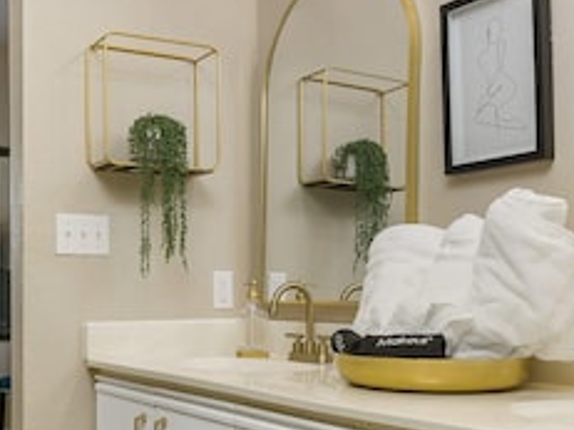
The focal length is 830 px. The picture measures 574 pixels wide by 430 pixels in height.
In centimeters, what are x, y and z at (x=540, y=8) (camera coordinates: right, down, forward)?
(52, -43, 190)

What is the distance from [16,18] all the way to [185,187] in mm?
698

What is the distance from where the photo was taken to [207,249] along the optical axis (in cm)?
260

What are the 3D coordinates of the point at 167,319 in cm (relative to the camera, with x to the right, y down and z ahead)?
(-37, 32, 249)

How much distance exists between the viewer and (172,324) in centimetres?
249

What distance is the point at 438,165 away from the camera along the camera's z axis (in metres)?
2.13

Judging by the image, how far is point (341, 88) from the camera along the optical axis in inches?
94.7

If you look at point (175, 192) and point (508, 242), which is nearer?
point (508, 242)

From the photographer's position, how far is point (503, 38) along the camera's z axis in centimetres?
198

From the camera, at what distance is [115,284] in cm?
240

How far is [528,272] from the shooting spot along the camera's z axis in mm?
1558

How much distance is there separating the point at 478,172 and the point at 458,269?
1.04 ft

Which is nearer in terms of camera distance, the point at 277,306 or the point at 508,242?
the point at 508,242

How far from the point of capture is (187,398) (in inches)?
73.0

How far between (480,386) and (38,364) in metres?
1.23

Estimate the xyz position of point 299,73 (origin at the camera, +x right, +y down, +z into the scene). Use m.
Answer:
(0.02, -0.41, 2.54)

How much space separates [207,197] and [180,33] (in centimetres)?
51

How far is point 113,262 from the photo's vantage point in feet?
7.88

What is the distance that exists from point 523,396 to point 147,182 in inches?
49.1

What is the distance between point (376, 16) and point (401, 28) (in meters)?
0.11
